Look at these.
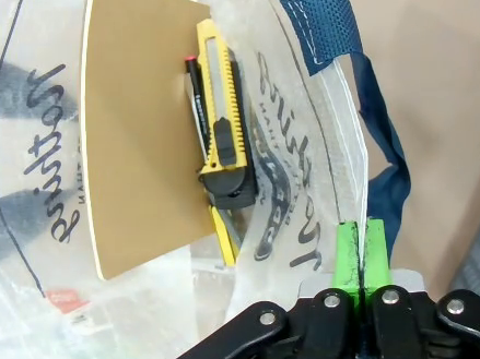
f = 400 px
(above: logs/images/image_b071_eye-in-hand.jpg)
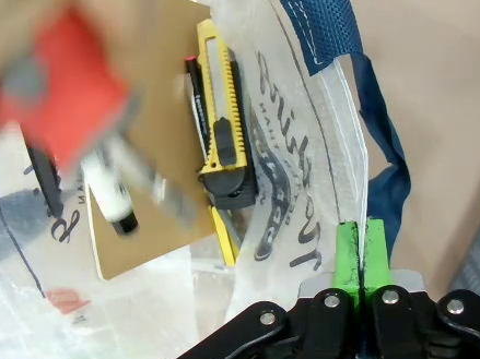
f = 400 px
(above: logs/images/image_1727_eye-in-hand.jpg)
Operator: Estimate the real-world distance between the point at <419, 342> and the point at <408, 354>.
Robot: 0.005 m.
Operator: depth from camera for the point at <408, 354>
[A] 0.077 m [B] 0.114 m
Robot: [A]
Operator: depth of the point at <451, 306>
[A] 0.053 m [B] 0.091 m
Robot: [B]
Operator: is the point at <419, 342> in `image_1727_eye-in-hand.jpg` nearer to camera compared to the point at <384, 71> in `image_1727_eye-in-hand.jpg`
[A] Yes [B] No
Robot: [A]
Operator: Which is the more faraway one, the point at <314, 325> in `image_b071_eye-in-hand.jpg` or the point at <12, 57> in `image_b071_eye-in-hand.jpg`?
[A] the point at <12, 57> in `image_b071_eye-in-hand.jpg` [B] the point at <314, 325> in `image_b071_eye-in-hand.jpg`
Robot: [A]
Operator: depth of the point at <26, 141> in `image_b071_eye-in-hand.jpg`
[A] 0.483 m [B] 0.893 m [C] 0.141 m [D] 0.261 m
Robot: [D]
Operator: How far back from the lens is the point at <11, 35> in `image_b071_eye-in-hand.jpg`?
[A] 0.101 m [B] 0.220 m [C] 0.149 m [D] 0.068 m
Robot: [B]
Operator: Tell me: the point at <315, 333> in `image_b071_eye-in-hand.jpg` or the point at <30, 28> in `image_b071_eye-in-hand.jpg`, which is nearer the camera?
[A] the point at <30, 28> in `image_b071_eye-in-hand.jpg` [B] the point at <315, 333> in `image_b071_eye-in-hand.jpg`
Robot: [B]
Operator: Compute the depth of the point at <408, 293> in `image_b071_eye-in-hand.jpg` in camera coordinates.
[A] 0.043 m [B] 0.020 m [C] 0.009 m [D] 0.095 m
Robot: [D]
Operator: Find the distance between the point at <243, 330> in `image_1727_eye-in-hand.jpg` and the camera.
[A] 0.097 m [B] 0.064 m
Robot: [A]
